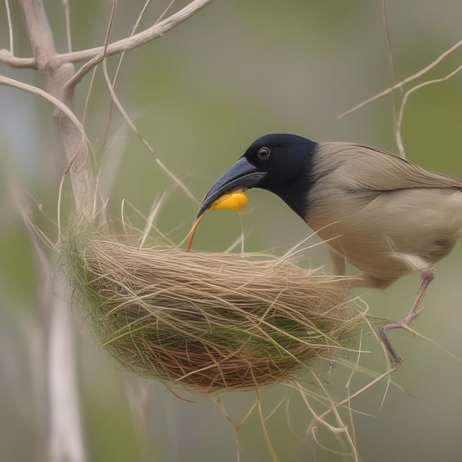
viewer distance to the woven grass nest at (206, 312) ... 30.1cm.
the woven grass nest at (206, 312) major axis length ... 11.3cm.
